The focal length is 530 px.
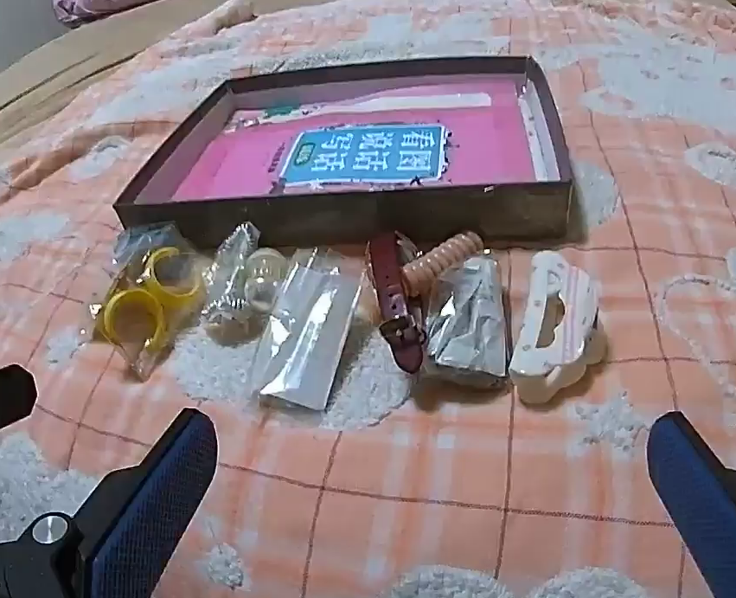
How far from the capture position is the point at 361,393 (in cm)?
25.8

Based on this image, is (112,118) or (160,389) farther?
(112,118)

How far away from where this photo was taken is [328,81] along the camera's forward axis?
0.483 metres

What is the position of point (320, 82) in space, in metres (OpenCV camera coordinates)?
(-0.050, -0.208, 0.485)

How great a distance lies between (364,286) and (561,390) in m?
0.128

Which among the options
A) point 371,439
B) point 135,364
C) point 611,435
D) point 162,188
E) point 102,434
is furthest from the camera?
point 162,188

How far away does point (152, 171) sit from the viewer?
0.383m

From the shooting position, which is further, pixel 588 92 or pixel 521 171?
pixel 588 92

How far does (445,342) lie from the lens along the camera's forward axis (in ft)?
0.793

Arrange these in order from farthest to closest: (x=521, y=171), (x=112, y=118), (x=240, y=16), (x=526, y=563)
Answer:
(x=240, y=16), (x=112, y=118), (x=521, y=171), (x=526, y=563)

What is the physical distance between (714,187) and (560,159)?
0.392ft

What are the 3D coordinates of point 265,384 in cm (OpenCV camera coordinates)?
(-5.0, 4.1, 25.3)

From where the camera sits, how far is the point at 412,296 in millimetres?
285

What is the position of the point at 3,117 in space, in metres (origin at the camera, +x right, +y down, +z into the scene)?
(-0.712, -0.328, 0.800)

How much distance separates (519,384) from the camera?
0.230 metres

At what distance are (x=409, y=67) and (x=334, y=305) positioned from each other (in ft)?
0.972

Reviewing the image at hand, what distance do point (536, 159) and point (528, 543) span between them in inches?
10.95

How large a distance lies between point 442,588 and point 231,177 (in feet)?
1.106

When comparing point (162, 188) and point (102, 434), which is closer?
point (102, 434)

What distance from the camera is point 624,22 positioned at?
1.980 feet

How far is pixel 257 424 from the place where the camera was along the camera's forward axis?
0.251m

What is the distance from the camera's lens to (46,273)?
0.363 metres

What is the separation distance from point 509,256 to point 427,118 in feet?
0.622
